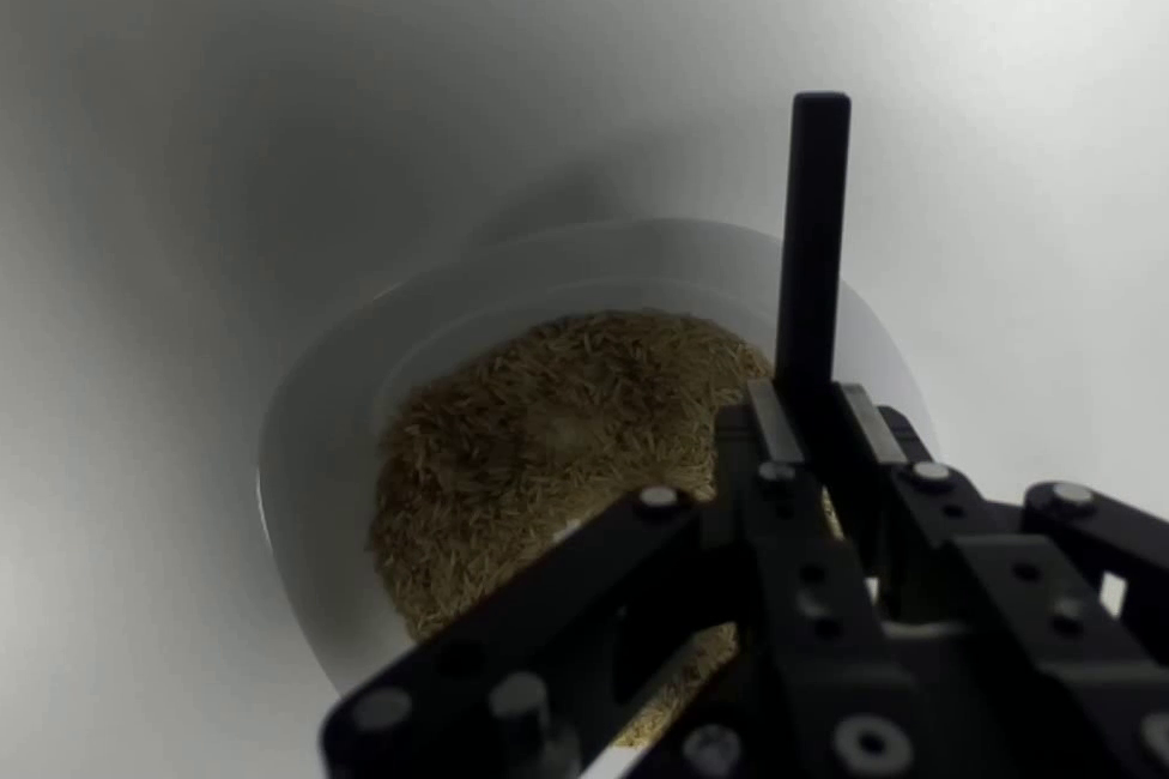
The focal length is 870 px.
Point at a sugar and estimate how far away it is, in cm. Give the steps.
Position in the image: (579, 418)
Endpoints: (372, 534), (753, 347)
Size in pixels = √((753 - 372)² + (534 - 347)²) = 424 px
True size ≈ 14.7 cm
Distance from the camera = focal length · true size / size in pixels = 870 · 14.7 / 424 = 30.2 cm
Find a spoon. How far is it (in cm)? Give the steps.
Position in the image: (816, 227)
Endpoints: (781, 260), (839, 264)
Size in pixels = √((839 - 781)² + (264 - 260)²) = 58 px
True size ≈ 1.1 cm
Distance from the camera = focal length · true size / size in pixels = 870 · 1.1 / 58 = 16.5 cm
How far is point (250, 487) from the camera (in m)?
0.31
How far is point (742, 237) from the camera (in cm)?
27.8
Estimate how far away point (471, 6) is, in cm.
26.1
